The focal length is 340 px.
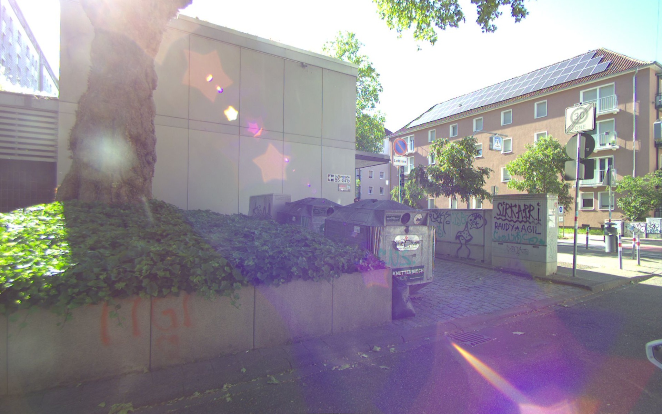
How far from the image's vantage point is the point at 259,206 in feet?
31.2

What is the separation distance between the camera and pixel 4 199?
31.1ft

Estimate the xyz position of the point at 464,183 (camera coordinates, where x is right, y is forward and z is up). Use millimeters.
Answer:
(6443, 16643, 1215)

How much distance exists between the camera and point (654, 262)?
10.1 meters

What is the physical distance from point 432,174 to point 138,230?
14.6 m

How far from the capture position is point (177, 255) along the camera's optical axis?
3.55 meters

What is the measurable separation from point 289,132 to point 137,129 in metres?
7.08

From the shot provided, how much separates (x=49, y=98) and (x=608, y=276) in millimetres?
14711

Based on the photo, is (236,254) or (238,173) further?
(238,173)

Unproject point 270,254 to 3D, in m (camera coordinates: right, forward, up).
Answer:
(-0.74, 3.94, -0.50)

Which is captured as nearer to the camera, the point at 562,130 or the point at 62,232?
the point at 62,232

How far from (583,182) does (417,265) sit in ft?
97.9

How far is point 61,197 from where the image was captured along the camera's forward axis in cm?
590

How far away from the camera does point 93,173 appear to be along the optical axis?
5849 millimetres

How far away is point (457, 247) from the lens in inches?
403

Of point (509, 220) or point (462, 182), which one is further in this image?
point (462, 182)

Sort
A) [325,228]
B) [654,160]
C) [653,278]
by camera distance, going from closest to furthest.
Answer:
[325,228]
[653,278]
[654,160]

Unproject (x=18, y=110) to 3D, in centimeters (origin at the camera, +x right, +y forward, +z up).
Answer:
(-853, 920, 257)

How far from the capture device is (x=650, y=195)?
2216cm

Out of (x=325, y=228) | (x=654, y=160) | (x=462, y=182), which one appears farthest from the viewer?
(x=654, y=160)

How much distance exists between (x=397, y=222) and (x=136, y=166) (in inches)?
192

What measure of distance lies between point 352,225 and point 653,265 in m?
9.63

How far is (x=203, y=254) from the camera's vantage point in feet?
11.8
